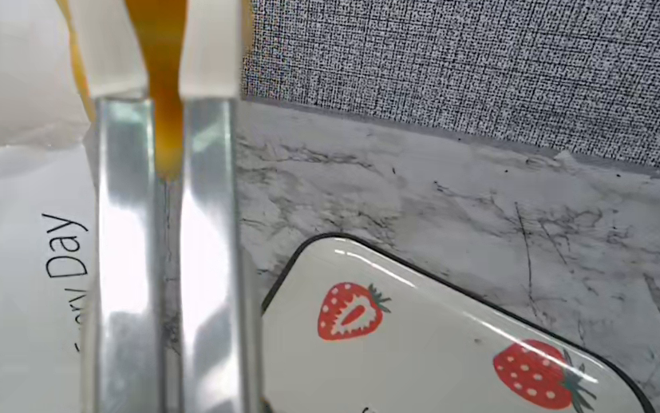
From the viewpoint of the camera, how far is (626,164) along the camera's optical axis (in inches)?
25.91

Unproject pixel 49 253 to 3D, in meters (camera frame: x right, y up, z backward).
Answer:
(-0.132, -0.022, -0.234)

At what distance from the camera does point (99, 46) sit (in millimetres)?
59

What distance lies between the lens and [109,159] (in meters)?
0.060

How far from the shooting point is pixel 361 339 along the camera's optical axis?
47.2 cm

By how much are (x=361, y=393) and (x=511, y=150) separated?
1.081 ft

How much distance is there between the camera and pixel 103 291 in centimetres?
6.1

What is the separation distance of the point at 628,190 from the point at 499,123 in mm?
131

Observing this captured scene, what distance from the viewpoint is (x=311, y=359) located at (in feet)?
1.488

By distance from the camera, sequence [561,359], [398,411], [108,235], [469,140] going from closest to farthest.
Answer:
[108,235]
[398,411]
[561,359]
[469,140]

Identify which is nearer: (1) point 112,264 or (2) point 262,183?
(1) point 112,264

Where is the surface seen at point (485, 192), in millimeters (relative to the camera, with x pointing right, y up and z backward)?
(146, 18, -607)

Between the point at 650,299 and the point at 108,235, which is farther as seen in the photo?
the point at 650,299

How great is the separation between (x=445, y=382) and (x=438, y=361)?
0.049ft

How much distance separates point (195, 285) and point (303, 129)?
1.911 feet

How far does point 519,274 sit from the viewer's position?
54.4 centimetres

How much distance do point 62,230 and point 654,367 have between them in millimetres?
458

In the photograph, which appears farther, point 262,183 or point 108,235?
point 262,183

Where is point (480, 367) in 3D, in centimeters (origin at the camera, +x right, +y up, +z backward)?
(10.4, -11.1, -47.5)

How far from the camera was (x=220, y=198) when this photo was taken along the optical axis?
6.4 centimetres

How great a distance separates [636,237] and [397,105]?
25.3 centimetres

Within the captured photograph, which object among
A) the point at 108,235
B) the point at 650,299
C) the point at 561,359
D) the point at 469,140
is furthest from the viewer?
the point at 469,140

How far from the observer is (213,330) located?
0.210 ft
